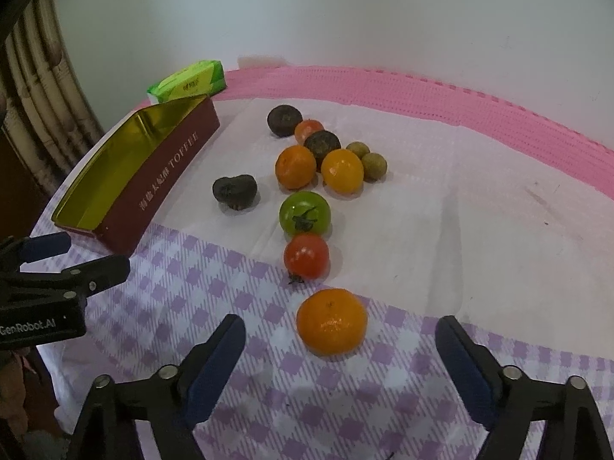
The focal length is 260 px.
The distance from the camera to the orange @ (332, 318) is 13.8 centimeters.
From the image, the width of the green tomato @ (304, 212) is estimated at 3.6 centimeters.
The small red tomato @ (306, 254) and the dark wrinkled fruit @ (237, 191) differ in depth, and the closer of them is the small red tomato.
